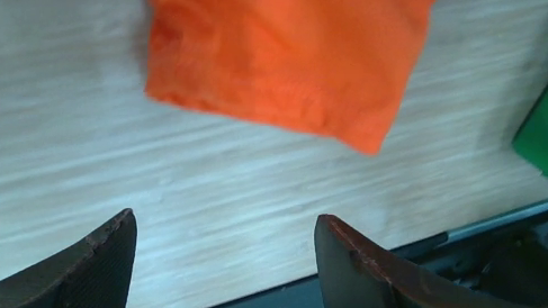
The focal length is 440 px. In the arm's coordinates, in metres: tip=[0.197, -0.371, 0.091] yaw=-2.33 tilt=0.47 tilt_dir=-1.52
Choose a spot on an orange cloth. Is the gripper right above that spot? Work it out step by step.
Orange cloth: at (290, 2)
Spot straight below the gripper: (175, 129)
Error right in the image ≈ 0.048 m
Error up in the image ≈ 0.058 m
Image right, in the arm's axes = (cos(yaw), sin(yaw)) = (cos(-2.33), sin(-2.33)) = (-0.688, -0.725)
Image up, in the arm's axes = (-sin(yaw), cos(yaw)) = (0.725, -0.688)
Move = error right · image right + error up · image up = 0.048 · (-0.688, -0.725) + 0.058 · (0.725, -0.688) = (0.009, -0.075) m
Goal = tip + move = (0.197, -0.371) + (0.009, -0.075) = (0.206, -0.446) m
Length of the move = √(0.009² + (-0.075)²) = 0.076 m
Lined up (within 0.02 m)? 0.076 ≥ 0.02, so no
